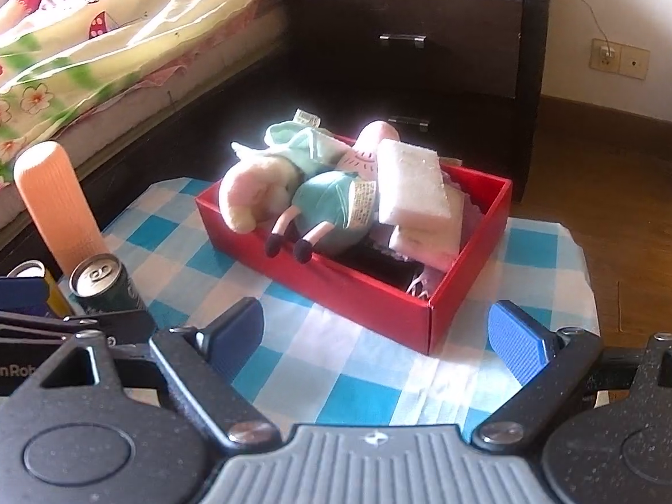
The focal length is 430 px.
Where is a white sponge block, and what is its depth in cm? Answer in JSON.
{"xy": [411, 189], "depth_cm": 36.5}
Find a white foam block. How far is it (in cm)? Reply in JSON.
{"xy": [437, 249], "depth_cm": 35.8}
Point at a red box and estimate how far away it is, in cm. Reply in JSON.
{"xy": [415, 322], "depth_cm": 32.0}
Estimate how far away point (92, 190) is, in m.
0.503
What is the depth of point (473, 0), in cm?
69.3
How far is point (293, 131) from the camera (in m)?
0.448
